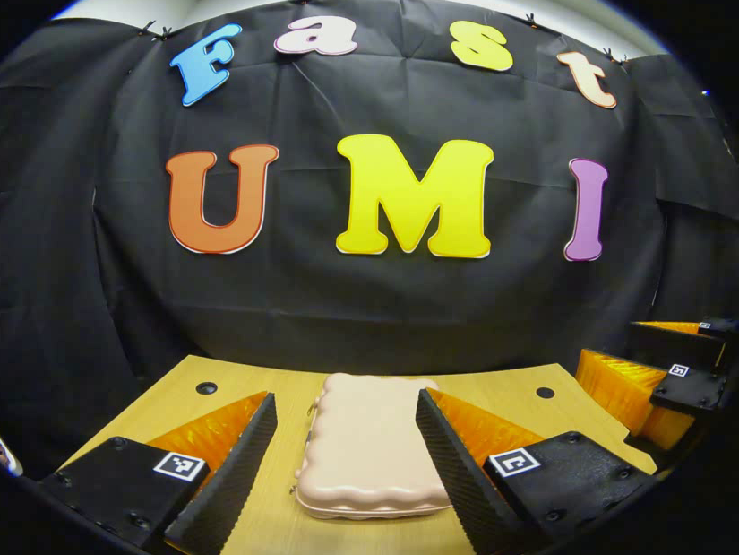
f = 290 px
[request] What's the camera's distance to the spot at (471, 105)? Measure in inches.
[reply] About 20.0 inches from the camera.
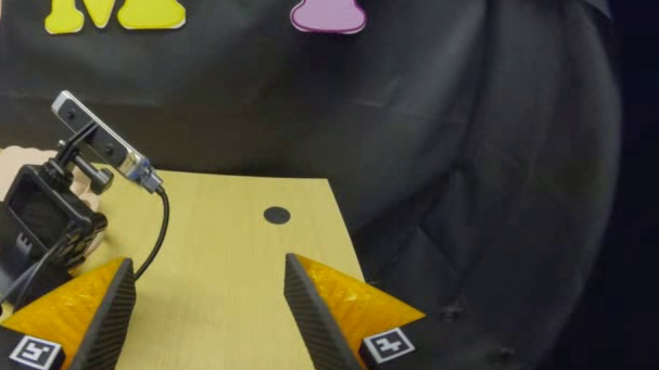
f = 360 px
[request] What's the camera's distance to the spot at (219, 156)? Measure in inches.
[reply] About 30.9 inches from the camera.
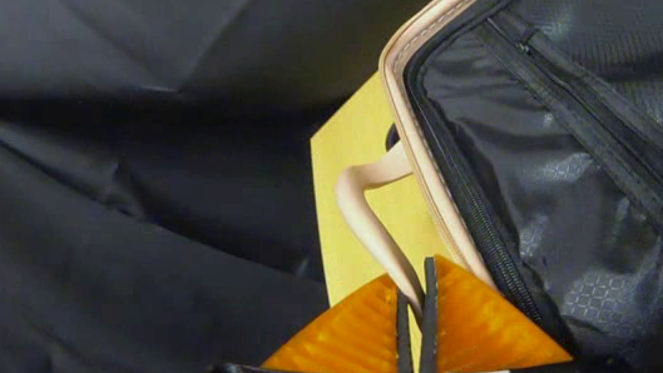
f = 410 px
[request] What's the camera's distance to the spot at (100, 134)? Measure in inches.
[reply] About 17.4 inches from the camera.
